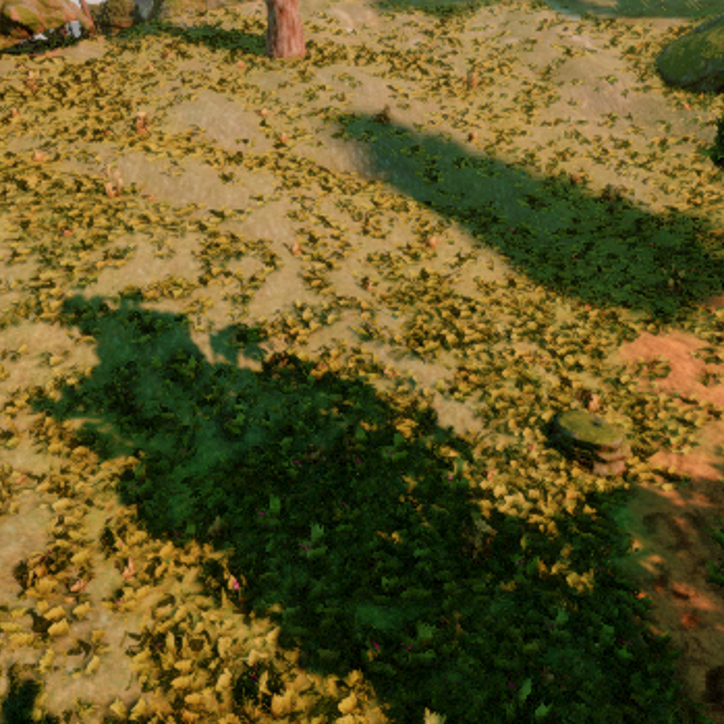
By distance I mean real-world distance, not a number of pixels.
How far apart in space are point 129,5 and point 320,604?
43593 mm

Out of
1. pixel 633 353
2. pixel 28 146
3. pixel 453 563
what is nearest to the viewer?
pixel 453 563

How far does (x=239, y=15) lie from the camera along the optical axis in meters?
30.8

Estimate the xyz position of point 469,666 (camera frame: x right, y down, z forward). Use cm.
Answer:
(146, 419, 1004)

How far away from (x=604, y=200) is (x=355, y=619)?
1777 centimetres

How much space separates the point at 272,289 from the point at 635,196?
14.4 metres

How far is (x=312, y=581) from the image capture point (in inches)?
421

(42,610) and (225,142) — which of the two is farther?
(225,142)

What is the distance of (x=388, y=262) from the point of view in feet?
61.4

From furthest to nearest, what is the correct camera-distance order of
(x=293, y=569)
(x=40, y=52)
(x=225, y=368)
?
(x=40, y=52) > (x=225, y=368) > (x=293, y=569)

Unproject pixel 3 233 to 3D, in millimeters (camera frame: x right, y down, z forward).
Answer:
(-8744, -3154, 15293)

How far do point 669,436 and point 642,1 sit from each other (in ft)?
96.6

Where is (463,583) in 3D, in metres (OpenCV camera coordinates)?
(1.58, 3.47, 11.28)

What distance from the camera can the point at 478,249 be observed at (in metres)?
20.2

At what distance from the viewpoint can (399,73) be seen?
27244 mm

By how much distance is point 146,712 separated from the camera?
29.2 ft

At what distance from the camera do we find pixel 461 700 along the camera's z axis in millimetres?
9619

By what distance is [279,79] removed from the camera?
81.7ft

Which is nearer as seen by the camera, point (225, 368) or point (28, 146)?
point (225, 368)

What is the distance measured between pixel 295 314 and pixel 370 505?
5378 mm

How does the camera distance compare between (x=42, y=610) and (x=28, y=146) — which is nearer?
(x=42, y=610)

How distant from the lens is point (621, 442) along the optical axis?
1395 cm

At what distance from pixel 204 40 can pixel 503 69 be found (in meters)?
13.6
